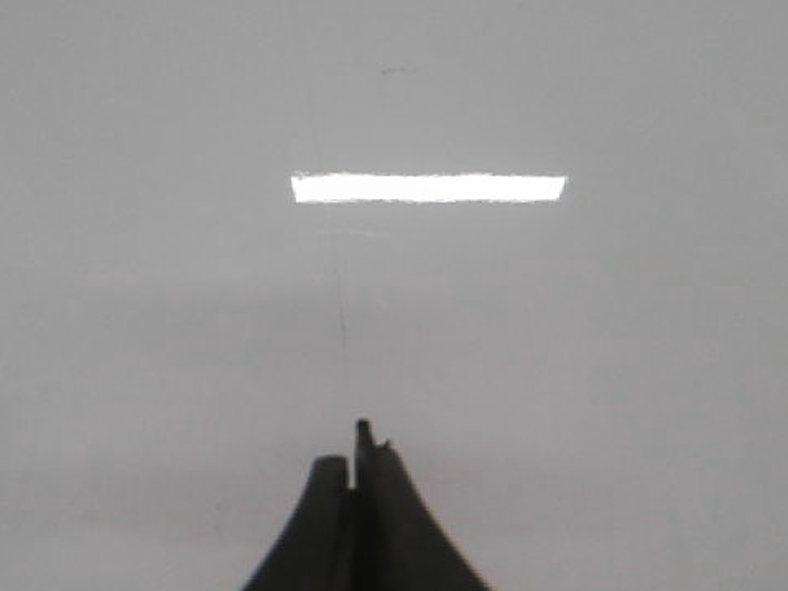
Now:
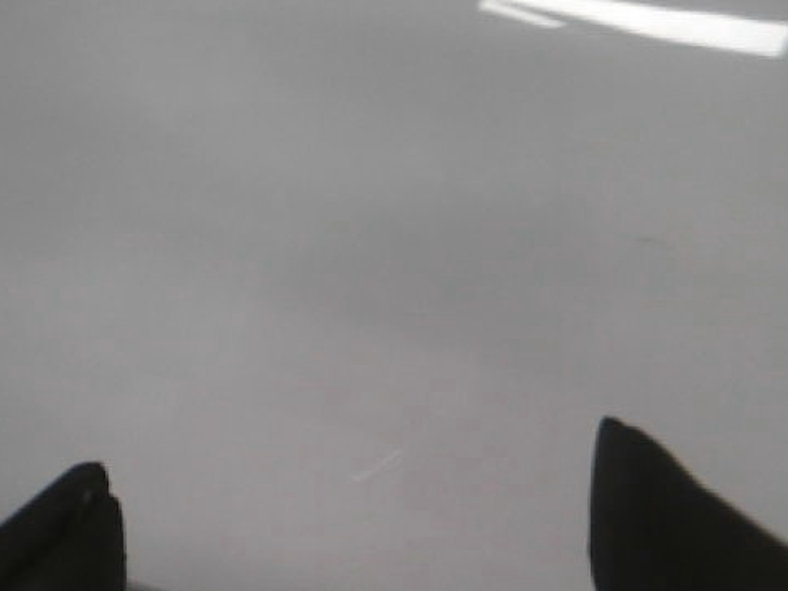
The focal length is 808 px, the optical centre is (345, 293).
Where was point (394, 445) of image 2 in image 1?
[181, 378]
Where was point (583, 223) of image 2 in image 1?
[317, 67]
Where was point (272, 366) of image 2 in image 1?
[19, 320]
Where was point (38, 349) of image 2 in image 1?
out of view
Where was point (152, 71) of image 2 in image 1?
out of view
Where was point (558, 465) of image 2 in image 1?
[364, 345]
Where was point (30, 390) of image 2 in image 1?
out of view
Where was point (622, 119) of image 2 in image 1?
out of view
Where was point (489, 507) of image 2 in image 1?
[304, 422]
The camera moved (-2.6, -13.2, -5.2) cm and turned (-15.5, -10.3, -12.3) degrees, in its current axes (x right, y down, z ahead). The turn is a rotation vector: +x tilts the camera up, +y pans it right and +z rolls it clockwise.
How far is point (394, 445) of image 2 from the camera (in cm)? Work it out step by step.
Match in image 1: (181, 378)
Lens distortion: small
With the camera's turn undone = (181, 378) rotated by (15.5, 10.3, 12.3) degrees = (336, 138)
Disparity in y = 138 − 445 = -307 px
Pixels from centre = 138 − 293 = -155 px
Depth = (focal length × move down − pixels from centre × move ahead) ÷ disparity = (808 × (-13.2) − (-155) × (-5.2)) ÷ (-307) = (-10665.6 − 806) ÷ (-307) = -11471.6 ÷ (-307) = 37.4 cm
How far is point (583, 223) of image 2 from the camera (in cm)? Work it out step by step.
Match in image 1: (317, 67)
Lens distortion: small
With the camera's turn undone = (317, 67) rotated by (15.5, 10.3, 12.3) degrees = (551, -184)
Disparity in y = -184 − 223 = -407 px
Pixels from centre = -184 − 293 = -477 px
Depth = (focal length × move down − pixels from centre × move ahead) ÷ disparity = (808 × (-13.2) − (-477) × (-5.2)) ÷ (-407) = (-10665.6 − 2480.4) ÷ (-407) = -13146 ÷ (-407) = 32.3 cm
